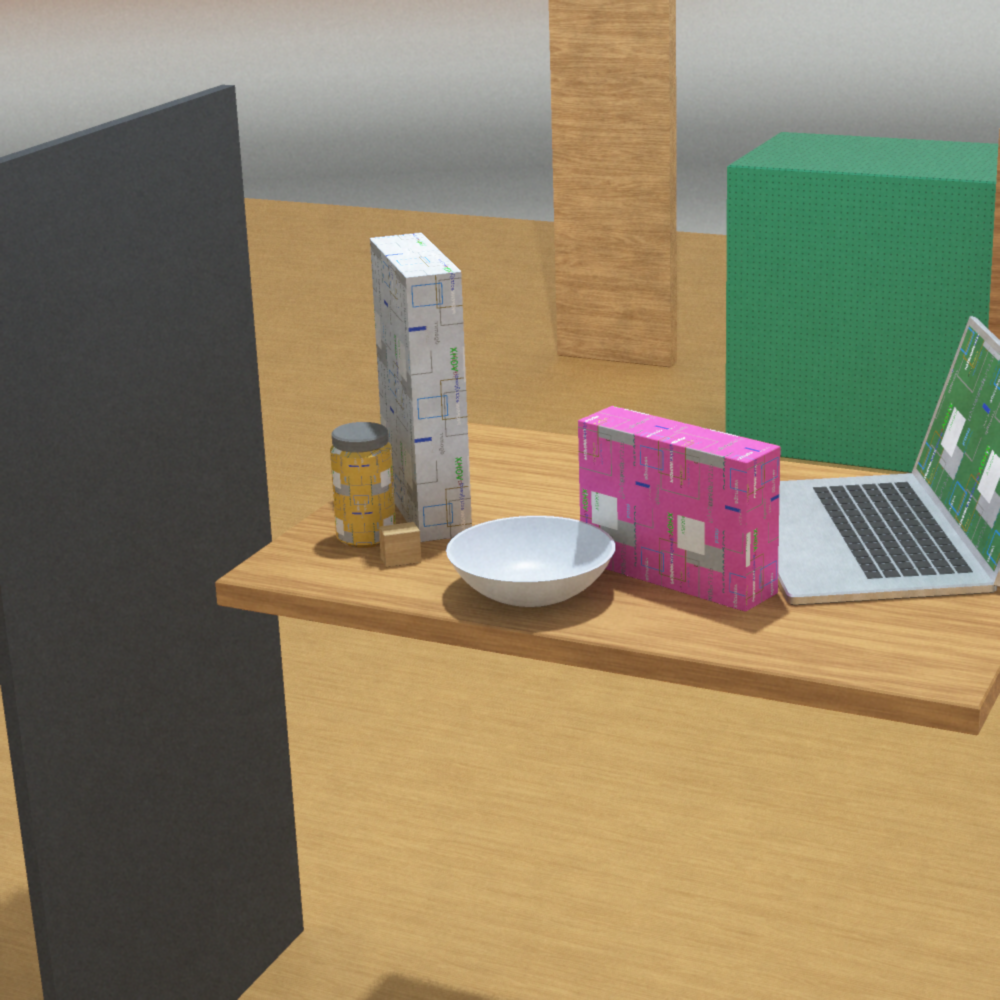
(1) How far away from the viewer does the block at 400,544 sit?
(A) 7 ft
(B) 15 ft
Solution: (A)
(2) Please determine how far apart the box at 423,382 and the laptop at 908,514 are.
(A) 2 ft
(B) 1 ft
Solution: (A)
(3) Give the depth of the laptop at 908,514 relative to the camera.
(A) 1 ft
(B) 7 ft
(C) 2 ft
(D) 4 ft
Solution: (B)
